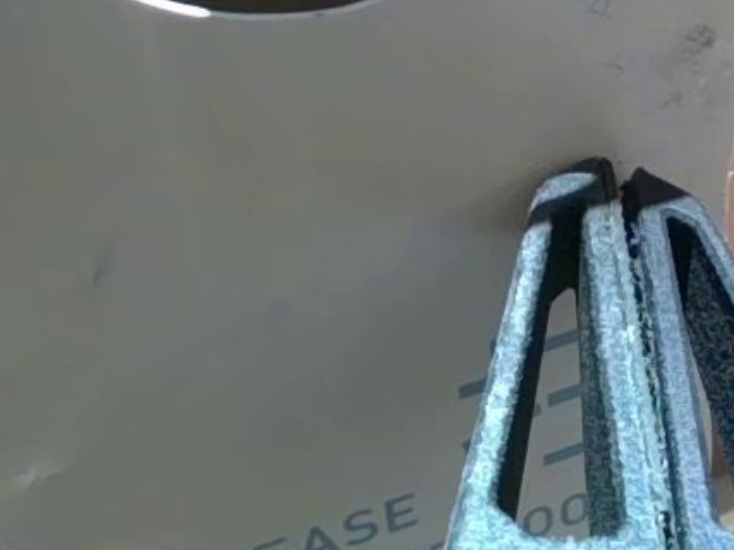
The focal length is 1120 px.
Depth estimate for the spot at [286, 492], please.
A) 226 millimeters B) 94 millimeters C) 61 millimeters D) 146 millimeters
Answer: D
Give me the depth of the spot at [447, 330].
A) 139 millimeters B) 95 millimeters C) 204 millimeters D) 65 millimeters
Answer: A
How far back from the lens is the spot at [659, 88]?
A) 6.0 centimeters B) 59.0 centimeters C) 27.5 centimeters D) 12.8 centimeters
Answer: D
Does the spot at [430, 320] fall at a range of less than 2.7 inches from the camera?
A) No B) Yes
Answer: A
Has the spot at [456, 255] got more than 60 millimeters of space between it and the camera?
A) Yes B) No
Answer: A
